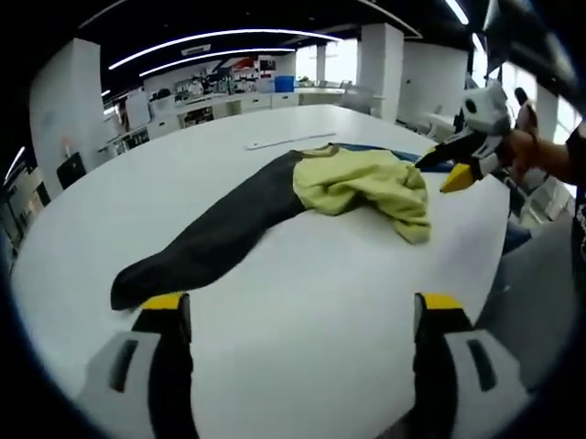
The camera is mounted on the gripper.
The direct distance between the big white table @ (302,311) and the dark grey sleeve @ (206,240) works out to 14.4 cm.
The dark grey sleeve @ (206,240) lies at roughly 22.0 cm from the camera.
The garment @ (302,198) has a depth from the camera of 29.1 cm.
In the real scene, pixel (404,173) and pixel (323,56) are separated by 686.8 cm, point to point.
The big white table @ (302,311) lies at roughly 16.9 cm from the camera.
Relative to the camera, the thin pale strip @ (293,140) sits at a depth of 53.5 cm.
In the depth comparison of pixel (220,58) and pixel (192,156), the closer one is pixel (192,156).
